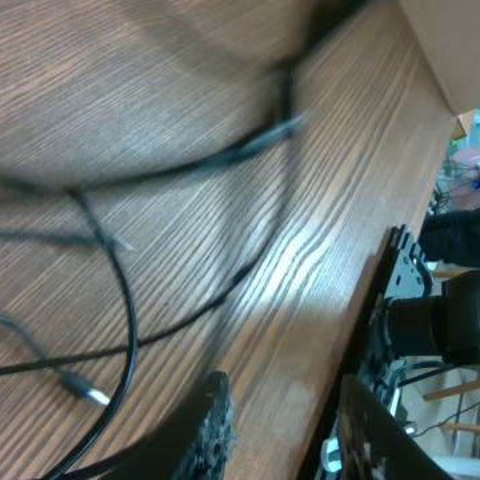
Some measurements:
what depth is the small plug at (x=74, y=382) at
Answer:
26.0cm
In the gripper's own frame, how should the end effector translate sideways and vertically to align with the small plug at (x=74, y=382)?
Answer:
13.0cm to the left, 11.9cm down
